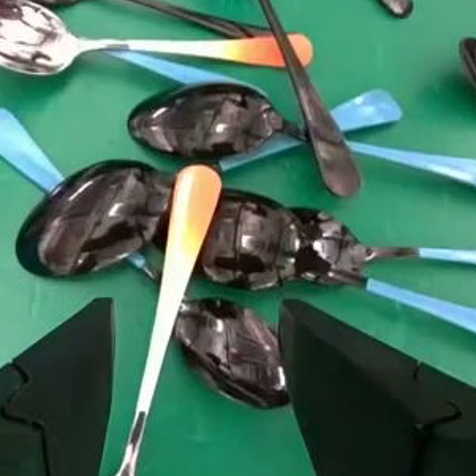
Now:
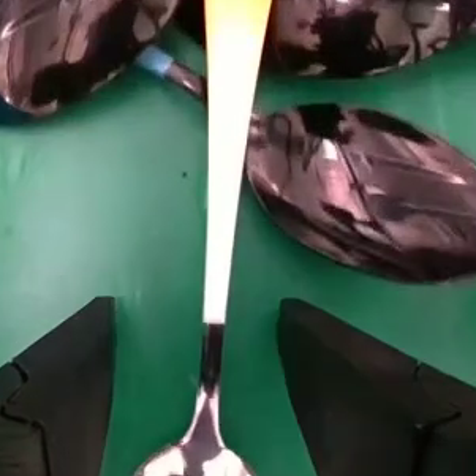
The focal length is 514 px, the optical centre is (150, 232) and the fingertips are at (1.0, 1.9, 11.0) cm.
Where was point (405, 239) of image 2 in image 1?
[237, 374]
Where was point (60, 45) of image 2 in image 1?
[85, 237]
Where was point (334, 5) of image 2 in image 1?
[240, 247]
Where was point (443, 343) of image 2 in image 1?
[262, 458]
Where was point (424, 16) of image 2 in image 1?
[283, 263]
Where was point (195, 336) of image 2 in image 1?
[130, 418]
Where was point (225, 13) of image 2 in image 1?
[177, 243]
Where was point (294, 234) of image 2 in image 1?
[194, 369]
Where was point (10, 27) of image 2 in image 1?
[59, 220]
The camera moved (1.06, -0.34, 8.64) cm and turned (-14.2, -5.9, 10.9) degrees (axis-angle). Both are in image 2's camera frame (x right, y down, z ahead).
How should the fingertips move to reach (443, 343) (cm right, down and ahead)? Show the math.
Same point in image 1: (262, 458)
Lens distortion: small
With the camera's turn undone = (262, 458) rotated by (14.2, 5.9, -10.9) degrees = (337, 295)
Parallax in x = 337 - 443 = -106 px
Pixels from centre = 337 - 150 = 187 px
Depth = (focal length · move right - pixels from centre · move ahead) / parallax = (514 · 1.06 - 187 · 8.64) / (-106) = (544.84 - 1615.68) / (-106) = -1070.84 / (-106) = 10.1 cm
Right of the camera = (x - centre x) · depth / focal length = (443 - 150) · 10.1 / 514 = 5.8 cm
Down from the camera = (y - centre y) · depth / focal length = (343 - 232) · 10.1 / 514 = 2.2 cm
From the fingertips = (right, down, depth) - fingertips = (5.8, 2.2, 10.1) - (1.0, 1.9, 11.0) = (4.8, 0.3, -0.9) cm
Between the fingers? maybe
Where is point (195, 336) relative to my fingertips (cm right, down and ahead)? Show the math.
Same point in image 1: (130, 418)
Lens distortion: small
With the camera's turn undone = (130, 418) rotated by (14.2, 5.9, -10.9) degrees = (205, 280)
Parallax in y = 280 - 336 = -56 px
Pixels from centre = 280 - 232 = 48 px
Depth = (focal length · move down - pixels from centre · move ahead) / parallax = (514 · (-0.34) - 48 · 8.64) / (-56) = (-174.76 - 414.72) / (-56) = -589.48 / (-56) = 10.5 cm
Right of the camera = (x - centre x) · depth / focal length = (195 - 150) · 10.5 / 514 = 0.9 cm
Down from the camera = (y - centre y) · depth / focal length = (336 - 232) · 10.5 / 514 = 2.1 cm
From the fingertips = (right, down, depth) - fingertips = (0.9, 2.1, 10.5) - (1.0, 1.9, 11.0) = (-0.1, 0.2, -0.5) cm
Between the fingers? yes
